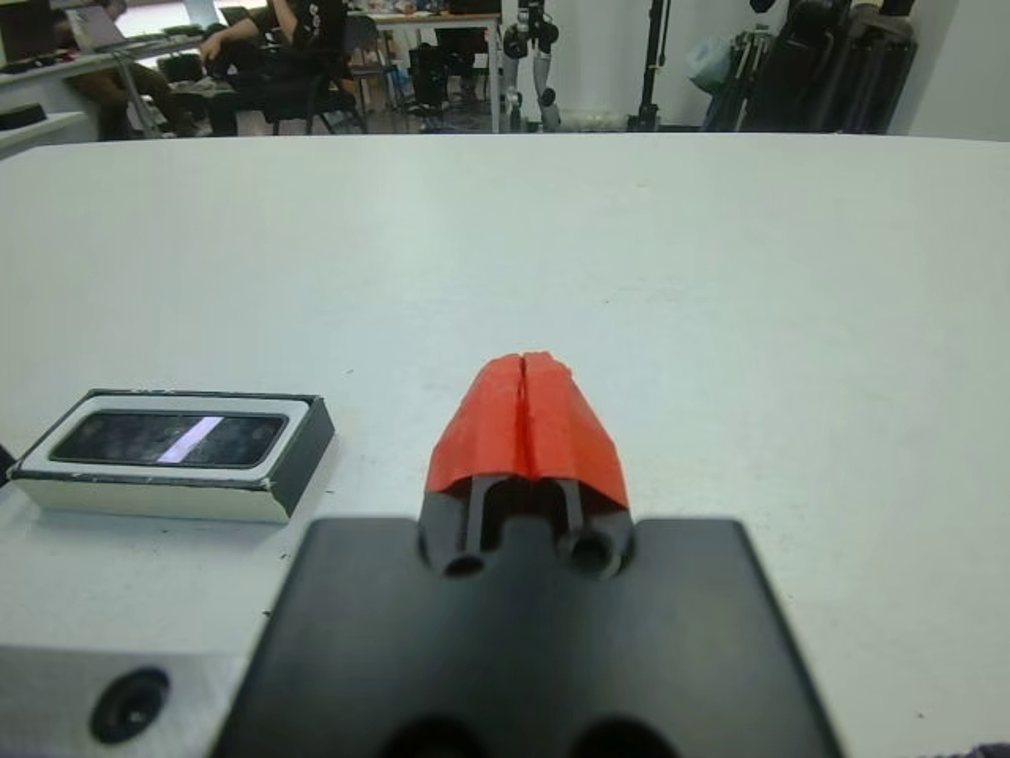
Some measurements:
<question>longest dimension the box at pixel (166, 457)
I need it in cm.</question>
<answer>Estimated 10.6 cm.</answer>
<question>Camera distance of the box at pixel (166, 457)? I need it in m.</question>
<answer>That's 0.169 m.</answer>
